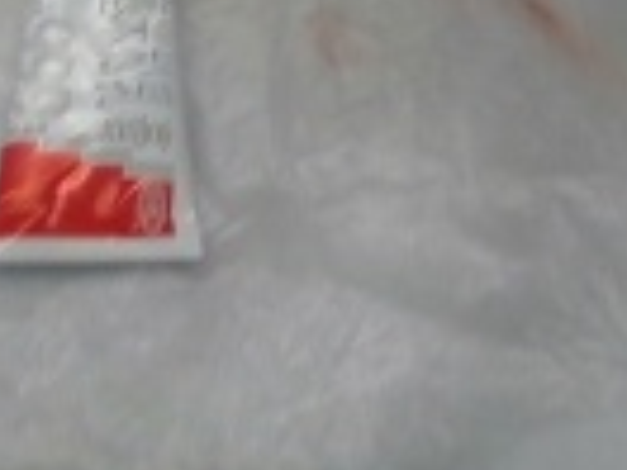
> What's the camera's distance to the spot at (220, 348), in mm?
That's 160 millimetres.
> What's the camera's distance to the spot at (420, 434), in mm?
That's 158 millimetres.
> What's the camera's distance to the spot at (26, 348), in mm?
That's 156 millimetres.
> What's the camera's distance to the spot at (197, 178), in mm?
That's 175 millimetres.
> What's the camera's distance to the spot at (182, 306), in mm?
That's 163 millimetres.
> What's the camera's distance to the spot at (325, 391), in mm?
That's 159 millimetres.
